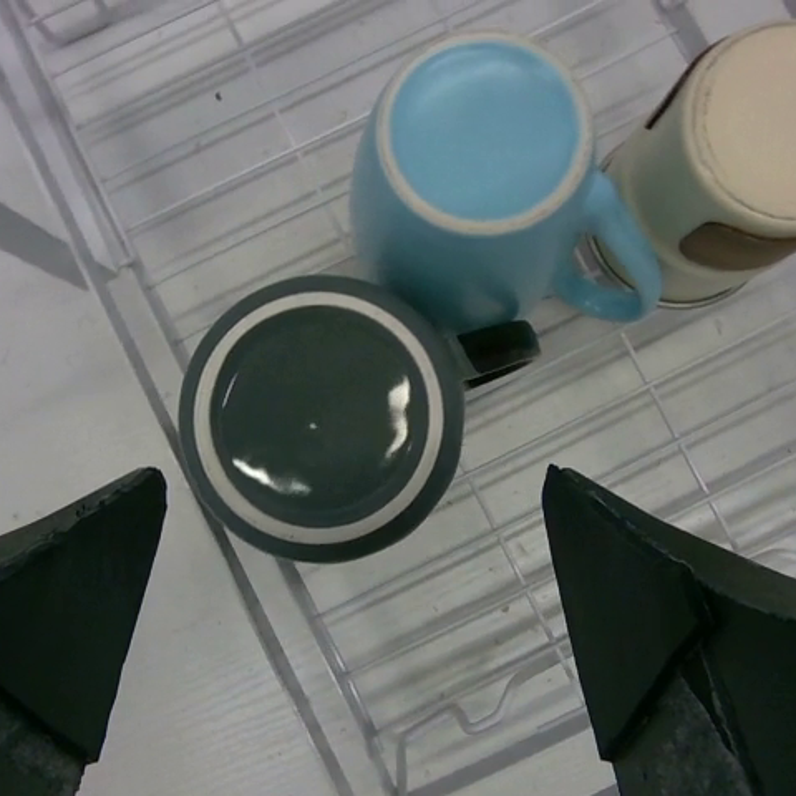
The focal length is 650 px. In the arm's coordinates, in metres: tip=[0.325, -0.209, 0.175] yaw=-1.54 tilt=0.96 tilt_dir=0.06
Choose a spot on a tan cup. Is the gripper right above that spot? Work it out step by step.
Tan cup: at (768, 148)
Spot straight below the gripper: (356, 504)
Offset right in the picture ≈ 0.117 m
Offset up in the picture ≈ 0.102 m
Picture right, in the arm's axes = (cos(yaw), sin(yaw)) = (cos(-1.54), sin(-1.54)) = (0.031, -1.000)
Picture up, in the arm's axes = (-sin(yaw), cos(yaw)) = (1.000, 0.031)
Move = offset right × picture right + offset up × picture up = 0.117 × (0.031, -1.000) + 0.102 × (1.000, 0.031) = (0.106, -0.114) m
Goal = tip + move = (0.325, -0.209) + (0.106, -0.114) = (0.431, -0.323) m
Distance to move = √(0.106² + (-0.114)²) = 0.156 m
Lined up (within 0.02 m)? 0.156 ≥ 0.02, so no
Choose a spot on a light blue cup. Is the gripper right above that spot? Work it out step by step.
Light blue cup: at (478, 186)
Spot straight below the gripper: (356, 504)
Offset right in the picture ≈ 0.032 m
Offset up in the picture ≈ 0.082 m
Picture right, in the arm's axes = (cos(yaw), sin(yaw)) = (cos(-1.54), sin(-1.54)) = (0.031, -1.000)
Picture up, in the arm's axes = (-sin(yaw), cos(yaw)) = (1.000, 0.031)
Move = offset right × picture right + offset up × picture up = 0.032 × (0.031, -1.000) + 0.082 × (1.000, 0.031) = (0.083, -0.029) m
Goal = tip + move = (0.325, -0.209) + (0.083, -0.029) = (0.408, -0.238) m
Distance to move = √(0.083² + (-0.029)²) = 0.088 m
Lined up (within 0.02 m)? 0.088 ≥ 0.02, so no
